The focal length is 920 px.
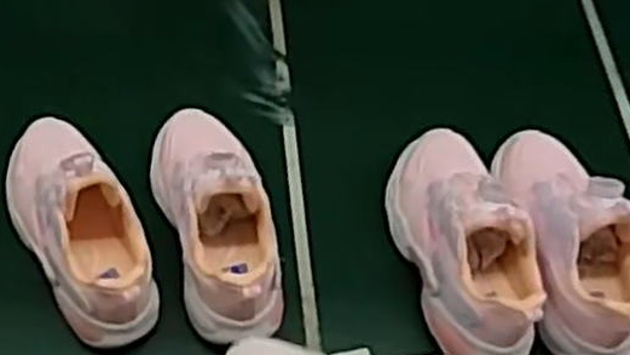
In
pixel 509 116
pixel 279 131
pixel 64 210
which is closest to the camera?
pixel 64 210

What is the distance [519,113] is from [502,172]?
0.13 meters

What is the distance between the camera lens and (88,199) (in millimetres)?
651

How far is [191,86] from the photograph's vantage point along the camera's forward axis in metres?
0.82

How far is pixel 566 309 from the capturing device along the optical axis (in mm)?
719

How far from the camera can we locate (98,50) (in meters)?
0.82

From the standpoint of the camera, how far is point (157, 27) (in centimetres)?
84.0

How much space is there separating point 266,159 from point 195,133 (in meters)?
0.08

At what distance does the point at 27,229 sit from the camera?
2.274 ft

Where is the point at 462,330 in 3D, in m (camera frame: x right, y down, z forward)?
(0.105, 0.111, 0.703)

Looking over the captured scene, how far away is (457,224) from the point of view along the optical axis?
697 mm

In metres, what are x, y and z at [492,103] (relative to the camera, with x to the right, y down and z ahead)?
(0.166, -0.071, 0.910)

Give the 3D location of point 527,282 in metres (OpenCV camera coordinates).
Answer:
(0.151, 0.076, 0.702)

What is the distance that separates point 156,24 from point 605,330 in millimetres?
453

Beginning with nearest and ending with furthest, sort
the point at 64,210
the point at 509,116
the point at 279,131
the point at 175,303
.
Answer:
the point at 64,210
the point at 175,303
the point at 279,131
the point at 509,116

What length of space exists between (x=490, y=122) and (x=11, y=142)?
44.5 centimetres

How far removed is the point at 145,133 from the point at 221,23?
0.15 m

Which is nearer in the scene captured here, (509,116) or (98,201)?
(98,201)

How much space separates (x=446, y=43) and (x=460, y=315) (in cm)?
32.9

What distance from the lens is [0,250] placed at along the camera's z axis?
70.1 centimetres

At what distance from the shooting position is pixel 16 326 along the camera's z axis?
675 millimetres
